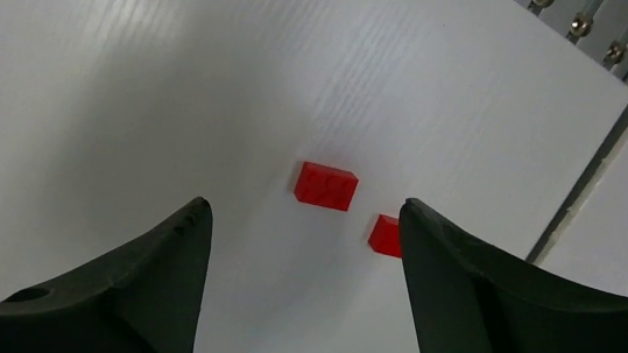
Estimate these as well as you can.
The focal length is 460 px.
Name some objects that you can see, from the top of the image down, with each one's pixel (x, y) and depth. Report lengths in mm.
1. red cube: [319, 185], 196 mm
2. red cube: [383, 239], 213 mm

